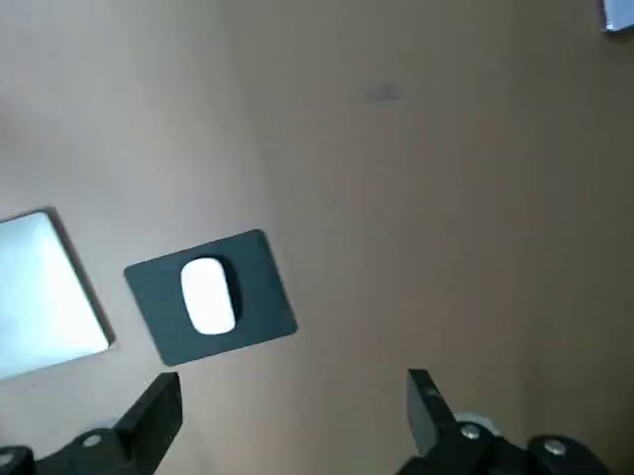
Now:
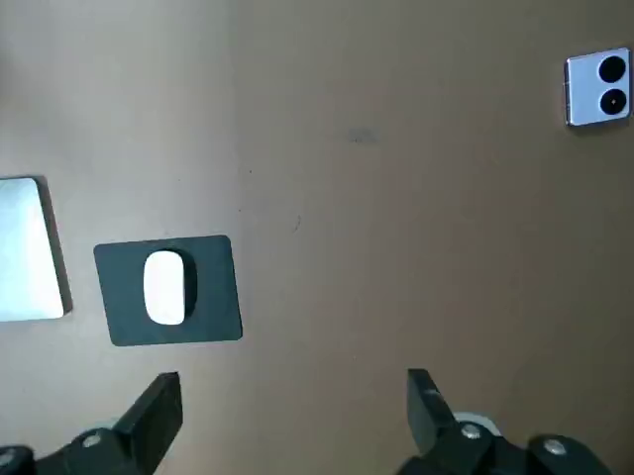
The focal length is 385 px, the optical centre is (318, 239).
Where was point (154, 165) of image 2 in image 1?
[168, 171]
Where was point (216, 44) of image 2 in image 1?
[207, 23]
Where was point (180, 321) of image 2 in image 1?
[231, 327]
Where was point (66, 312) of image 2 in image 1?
[111, 343]
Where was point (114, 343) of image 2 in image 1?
[166, 364]
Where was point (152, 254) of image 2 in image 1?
[186, 265]
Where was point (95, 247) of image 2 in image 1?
[125, 270]
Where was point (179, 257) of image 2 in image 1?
[217, 262]
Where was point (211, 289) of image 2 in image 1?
[255, 288]
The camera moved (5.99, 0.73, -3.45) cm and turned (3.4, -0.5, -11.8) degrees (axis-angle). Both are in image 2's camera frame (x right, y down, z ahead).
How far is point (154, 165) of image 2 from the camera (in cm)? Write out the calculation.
In image 1: (168, 171)
Lens distortion: small
Without the rotation = (168, 171) rotated by (-3.4, 0.5, 11.8) degrees = (188, 166)
Shift in x = 188 − 154 = 34 px
Pixels from centre = 188 − 318 = -130 px
Depth = (focal length × move right − pixels from centre × move ahead) / shift = (385 × 5.99 − (-130) × (-3.45)) / 34 = (2306.15 − 448.5) / 34 = 1857.65 / 34 = 54.6 cm
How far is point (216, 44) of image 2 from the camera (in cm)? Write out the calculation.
In image 1: (207, 23)
Lens distortion: small
Without the rotation = (207, 23) rotated by (-3.4, 0.5, 11.8) degrees = (257, 35)
Shift in x = 257 − 216 = 41 px
Pixels from centre = 257 − 318 = -61 px
Depth = (focal length × move right − pixels from centre × move ahead) / shift = (385 × 5.99 − (-61) × (-3.45)) / 41 = (2306.15 − 210.45) / 41 = 2095.7 / 41 = 51.1 cm
